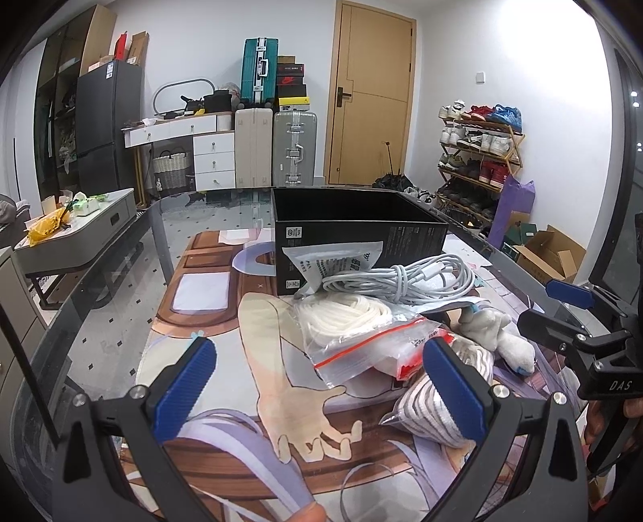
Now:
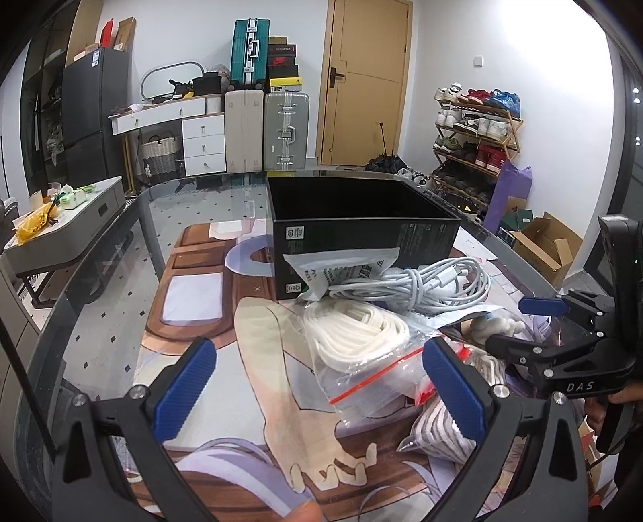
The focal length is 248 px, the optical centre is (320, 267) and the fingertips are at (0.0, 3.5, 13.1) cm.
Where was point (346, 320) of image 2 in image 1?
[336, 306]
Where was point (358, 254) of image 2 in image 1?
[346, 247]
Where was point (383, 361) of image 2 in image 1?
[365, 335]
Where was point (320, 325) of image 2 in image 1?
[313, 311]
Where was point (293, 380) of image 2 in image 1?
[288, 362]
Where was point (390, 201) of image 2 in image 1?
[383, 209]
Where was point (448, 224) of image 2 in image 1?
[435, 228]
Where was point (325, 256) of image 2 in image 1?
[318, 249]
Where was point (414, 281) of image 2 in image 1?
[399, 275]
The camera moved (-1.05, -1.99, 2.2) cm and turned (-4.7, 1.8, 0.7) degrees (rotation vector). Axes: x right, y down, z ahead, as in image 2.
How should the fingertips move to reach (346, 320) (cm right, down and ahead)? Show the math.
Same point in image 1: (336, 306)
Lens distortion: small
With the camera's turn undone = (336, 306) rotated by (4.7, -1.8, -0.7) degrees = (328, 285)
Disparity in y = 285 - 320 = -35 px
Pixels from centre = 285 - 267 = 18 px
Depth = (focal length * move down - pixels from centre * move ahead) / disparity = (248 * (-1.99) - 18 * 2.2) / (-35) = (-493.52 - 39.6) / (-35) = -533.12 / (-35) = 15.2 cm
Right of the camera = (x - centre x) * depth / focal length = (346 - 320) * 15.2 / 248 = 1.6 cm
Down from the camera = (y - centre y) * depth / focal length = (320 - 267) * 15.2 / 248 = 3.2 cm
From the fingertips = (right, down, depth) - fingertips = (1.6, 3.2, 15.2) - (0.0, 3.5, 13.1) = (1.6, -0.3, 2.1) cm
If I closed now, would that point be between the fingertips? no
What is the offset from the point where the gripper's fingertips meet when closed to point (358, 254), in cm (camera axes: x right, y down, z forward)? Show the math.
Same point in image 1: (346, 247)
Lens distortion: small
With the camera's turn undone = (346, 247) rotated by (4.7, -1.8, -0.7) degrees = (338, 226)
Disparity in y = 226 - 254 = -28 px
Pixels from centre = 226 - 267 = -41 px
Depth = (focal length * move down - pixels from centre * move ahead) / disparity = (248 * (-1.99) - (-41) * 2.2) / (-28) = (-493.52 - (-90.2)) / (-28) = -403.32 / (-28) = 14.4 cm
Right of the camera = (x - centre x) * depth / focal length = (358 - 320) * 14.4 / 248 = 2.2 cm
Down from the camera = (y - centre y) * depth / focal length = (254 - 267) * 14.4 / 248 = -0.8 cm
From the fingertips = (right, down, depth) - fingertips = (2.2, -0.8, 14.4) - (0.0, 3.5, 13.1) = (2.2, -4.3, 1.3) cm
If I closed now, would that point be between the fingertips? no
